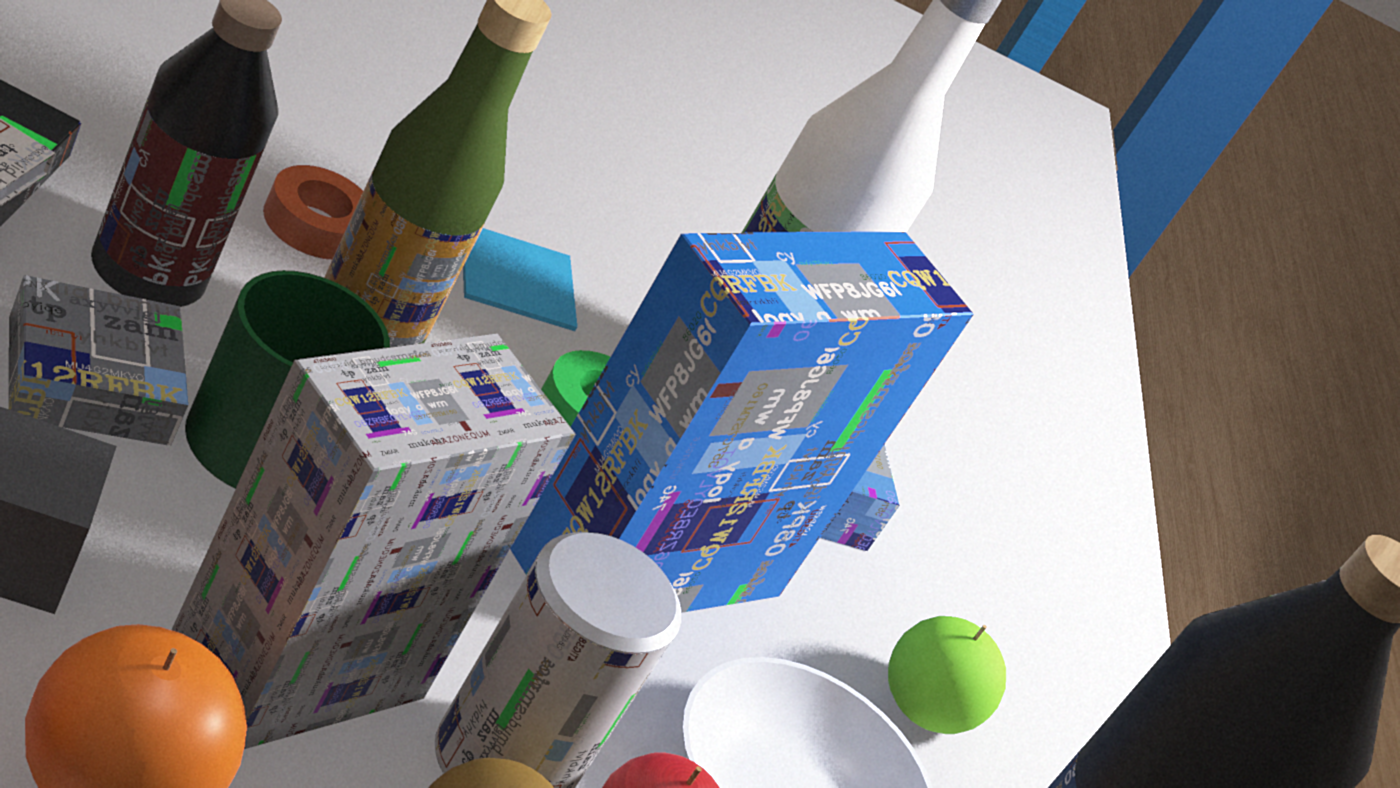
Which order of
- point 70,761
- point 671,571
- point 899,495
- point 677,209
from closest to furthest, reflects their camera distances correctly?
point 70,761 → point 671,571 → point 899,495 → point 677,209

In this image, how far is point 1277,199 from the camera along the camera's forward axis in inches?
170.27

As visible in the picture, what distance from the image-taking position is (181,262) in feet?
3.480

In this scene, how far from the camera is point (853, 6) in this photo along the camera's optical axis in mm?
1741

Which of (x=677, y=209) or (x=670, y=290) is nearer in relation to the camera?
(x=670, y=290)

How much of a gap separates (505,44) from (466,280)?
0.250 meters

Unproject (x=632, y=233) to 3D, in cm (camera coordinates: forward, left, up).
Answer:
(133.1, 4.2, 10.0)

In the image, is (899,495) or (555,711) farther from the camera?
(899,495)

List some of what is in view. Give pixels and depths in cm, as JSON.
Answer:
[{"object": "bottle", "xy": [438, 178], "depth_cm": 100.9}]

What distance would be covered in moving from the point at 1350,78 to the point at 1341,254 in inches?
38.78

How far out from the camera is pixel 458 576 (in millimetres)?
894

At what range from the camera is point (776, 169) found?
1.477 metres

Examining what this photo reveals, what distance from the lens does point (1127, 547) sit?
132.1cm

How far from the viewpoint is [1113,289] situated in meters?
1.575

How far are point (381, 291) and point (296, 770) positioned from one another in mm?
257

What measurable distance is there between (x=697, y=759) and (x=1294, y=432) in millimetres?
2801

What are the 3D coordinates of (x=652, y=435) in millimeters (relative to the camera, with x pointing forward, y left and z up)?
(973, 22, -19)

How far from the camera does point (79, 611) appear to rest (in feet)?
2.978
